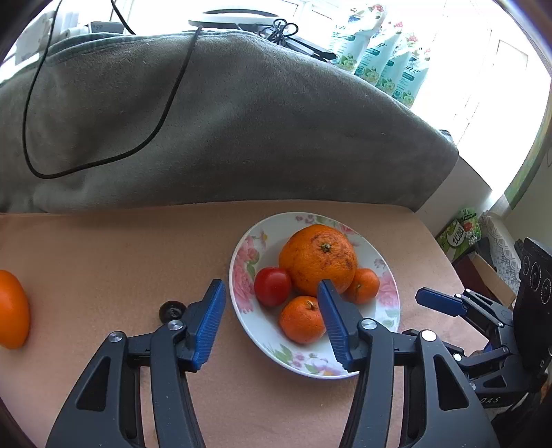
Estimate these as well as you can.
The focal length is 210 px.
**With the gripper fingers opening to 16 mm, is the red tomato at (x=272, y=286) too wide to fit between them? Answer in JSON.**
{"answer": true}

**To get the dark cherry over to the red tomato at (x=272, y=286), would it have to go right or left in the image? Answer in JSON.**
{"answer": "right"}

**In the photo, does the big orange at (x=317, y=263) lie right or left of the dark cherry? Answer in JSON.**
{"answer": "right"}

